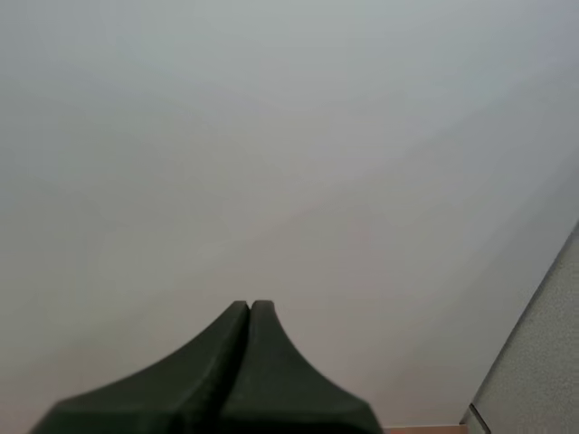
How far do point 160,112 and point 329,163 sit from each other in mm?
155

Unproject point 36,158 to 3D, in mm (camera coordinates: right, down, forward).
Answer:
(-223, -54, 303)

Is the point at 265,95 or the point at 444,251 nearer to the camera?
the point at 265,95

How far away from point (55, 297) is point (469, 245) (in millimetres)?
465

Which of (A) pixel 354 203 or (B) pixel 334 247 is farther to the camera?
(B) pixel 334 247

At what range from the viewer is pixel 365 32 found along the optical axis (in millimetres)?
278

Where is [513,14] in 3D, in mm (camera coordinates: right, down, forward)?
(181, -169, 284)

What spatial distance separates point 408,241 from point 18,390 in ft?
1.699

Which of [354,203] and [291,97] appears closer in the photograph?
[291,97]

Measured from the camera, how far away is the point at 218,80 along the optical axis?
0.285m

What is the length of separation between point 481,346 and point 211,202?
1.411 feet

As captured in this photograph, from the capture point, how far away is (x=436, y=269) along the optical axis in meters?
0.413

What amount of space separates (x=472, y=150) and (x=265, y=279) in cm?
25.2

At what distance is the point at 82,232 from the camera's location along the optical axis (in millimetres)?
343

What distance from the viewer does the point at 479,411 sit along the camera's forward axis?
565 millimetres

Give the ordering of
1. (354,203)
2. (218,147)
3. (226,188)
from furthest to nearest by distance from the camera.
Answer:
(354,203) > (226,188) > (218,147)

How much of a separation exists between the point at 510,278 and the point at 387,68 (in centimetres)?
31.3

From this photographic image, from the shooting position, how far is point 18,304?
37.9 cm

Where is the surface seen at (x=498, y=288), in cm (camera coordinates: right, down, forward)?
(26.3, 8.7, 44.1)

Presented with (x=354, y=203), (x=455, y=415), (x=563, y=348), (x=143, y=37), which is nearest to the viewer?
(x=143, y=37)

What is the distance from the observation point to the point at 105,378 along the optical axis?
1.473ft

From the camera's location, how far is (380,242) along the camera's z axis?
1.262 ft

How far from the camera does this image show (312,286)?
40.6cm
